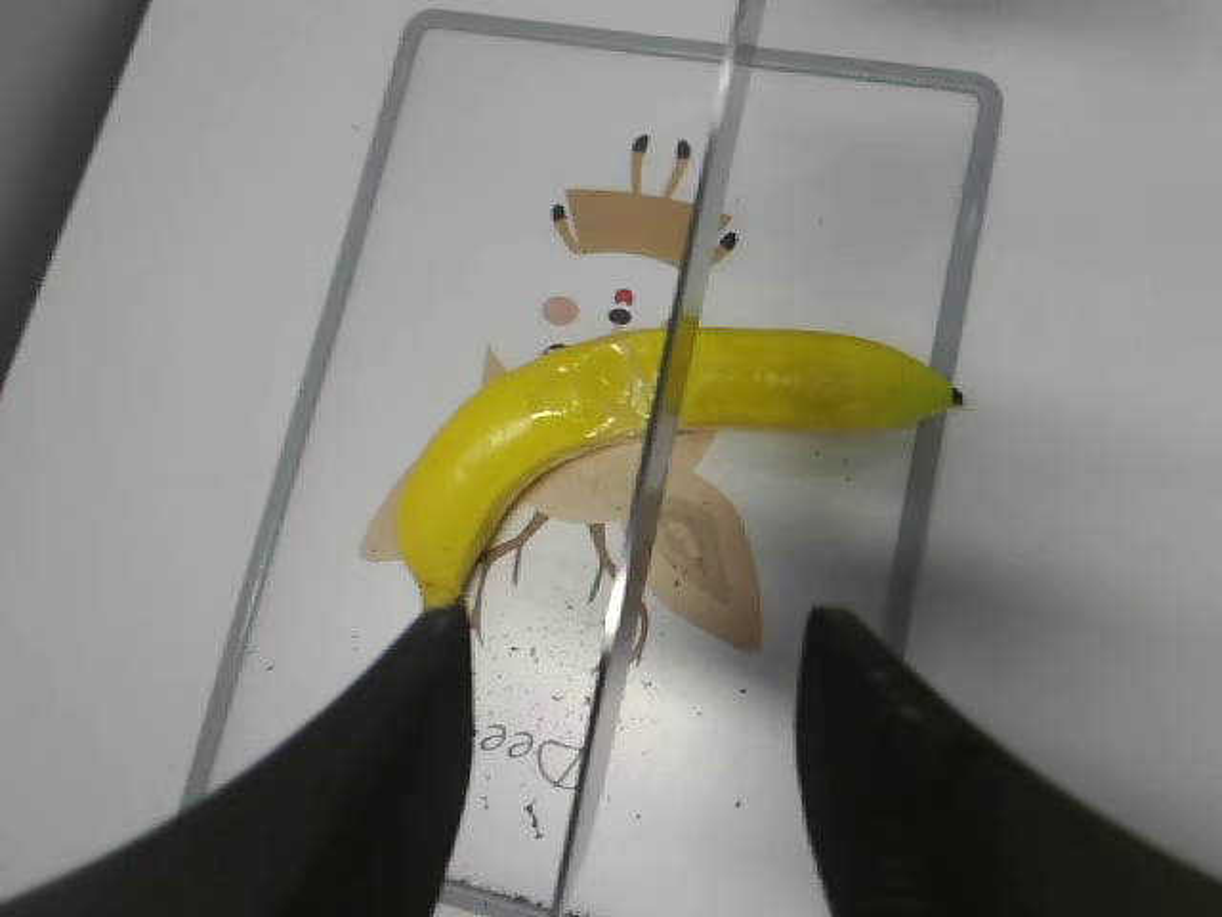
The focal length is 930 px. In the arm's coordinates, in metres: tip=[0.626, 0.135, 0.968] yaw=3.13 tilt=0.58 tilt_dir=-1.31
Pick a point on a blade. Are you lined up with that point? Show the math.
Blade: pixel (621, 621)
Spot straight below the gripper: (725, 645)
Offset right in the picture: about -0.033 m
Offset up in the picture: about 0.008 m
Picture right, in the arm's axes = (cos(yaw), sin(yaw)) = (cos(3.13), sin(3.13)) = (-1.000, 0.012)
Picture up, in the arm's axes = (-sin(yaw), cos(yaw)) = (-0.012, -1.000)
Move = offset right * picture right + offset up * picture up = -0.033 * (-1.000, 0.012) + 0.008 * (-0.012, -1.000) = (0.033, -0.008) m
New position = tip + move = (0.626, 0.135) + (0.033, -0.008) = (0.659, 0.127) m
Distance to move = sqrt(0.033^2 + (-0.008)^2) = 0.034 m
Lined up (within 0.02 m)? 0.034 >= 0.02, so no
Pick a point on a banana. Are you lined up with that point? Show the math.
Banana: pixel (579, 400)
Spot straight below the gripper: (725, 645)
Offset right in the picture: about -0.042 m
Offset up in the picture: about 0.075 m
Picture right, in the arm's axes = (cos(yaw), sin(yaw)) = (cos(3.13), sin(3.13)) = (-1.000, 0.012)
Picture up, in the arm's axes = (-sin(yaw), cos(yaw)) = (-0.012, -1.000)
Move = offset right * picture right + offset up * picture up = -0.042 * (-1.000, 0.012) + 0.075 * (-0.012, -1.000) = (0.041, -0.076) m
New position = tip + move = (0.626, 0.135) + (0.041, -0.076) = (0.667, 0.059) m
Distance to move = sqrt(0.041^2 + (-0.076)^2) = 0.086 m
Lined up (within 0.02 m)? 0.086 >= 0.02, so no
